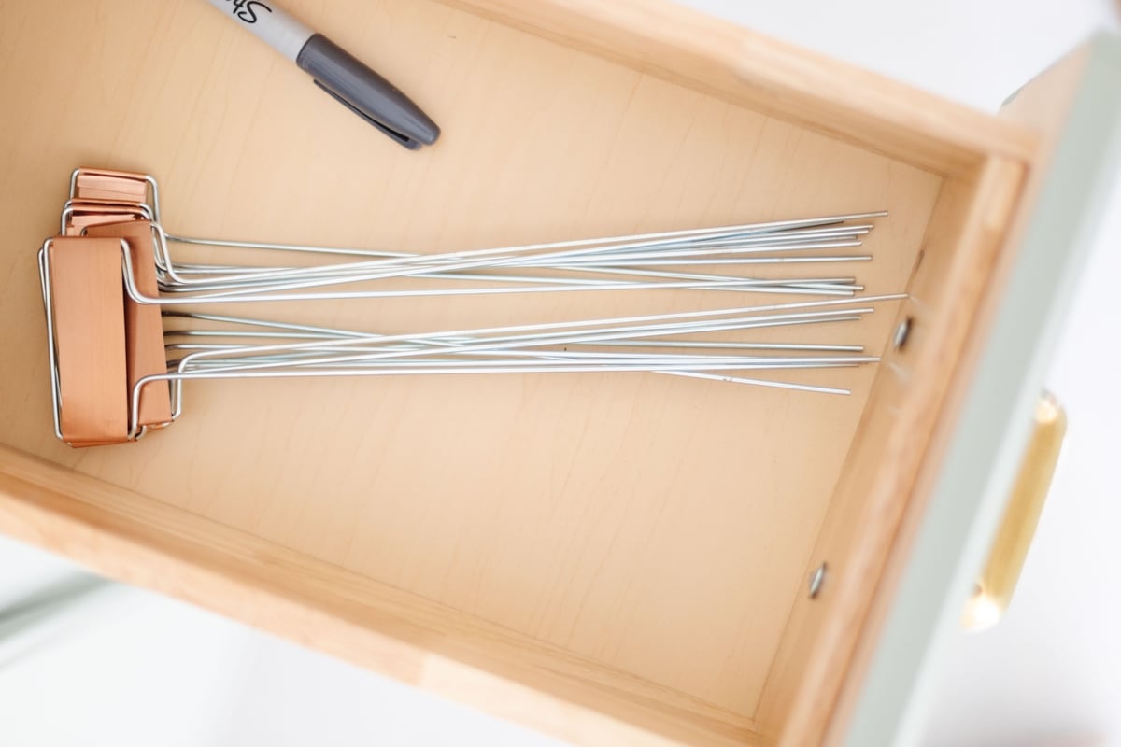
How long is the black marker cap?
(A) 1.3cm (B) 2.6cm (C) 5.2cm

(C)

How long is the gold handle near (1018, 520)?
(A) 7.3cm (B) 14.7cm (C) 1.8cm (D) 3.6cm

(A)

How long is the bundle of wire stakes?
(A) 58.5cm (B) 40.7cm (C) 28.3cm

(C)

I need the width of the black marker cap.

1.5cm

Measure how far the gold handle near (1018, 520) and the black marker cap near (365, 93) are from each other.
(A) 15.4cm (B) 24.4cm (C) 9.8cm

(B)

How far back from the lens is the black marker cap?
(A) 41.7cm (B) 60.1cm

(A)

